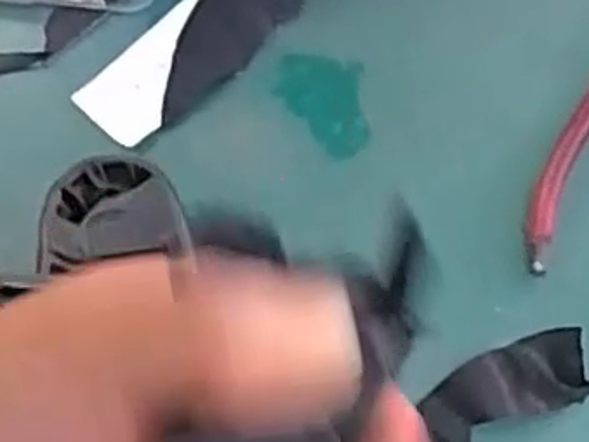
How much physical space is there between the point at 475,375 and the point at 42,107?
196 mm

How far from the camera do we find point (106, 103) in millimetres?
408

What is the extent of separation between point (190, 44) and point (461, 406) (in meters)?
0.179

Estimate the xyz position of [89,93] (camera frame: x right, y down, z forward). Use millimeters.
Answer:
(-81, -50, 408)

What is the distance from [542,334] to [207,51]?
171 millimetres

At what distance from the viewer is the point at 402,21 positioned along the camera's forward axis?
16.56 inches

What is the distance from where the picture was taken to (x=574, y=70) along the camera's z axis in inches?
15.84

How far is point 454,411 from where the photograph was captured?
0.349m

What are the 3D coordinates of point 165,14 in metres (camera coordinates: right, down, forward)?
(-0.052, -0.083, 0.422)

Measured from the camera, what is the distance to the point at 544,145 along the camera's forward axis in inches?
15.31

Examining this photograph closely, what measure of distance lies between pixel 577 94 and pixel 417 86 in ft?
0.198

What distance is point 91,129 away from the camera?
405 millimetres

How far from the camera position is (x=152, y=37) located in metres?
0.418

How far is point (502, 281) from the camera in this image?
374 mm

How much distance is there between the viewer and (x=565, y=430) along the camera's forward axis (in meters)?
0.349

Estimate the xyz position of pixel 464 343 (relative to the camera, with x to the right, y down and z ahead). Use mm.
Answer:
(60, 44, 366)
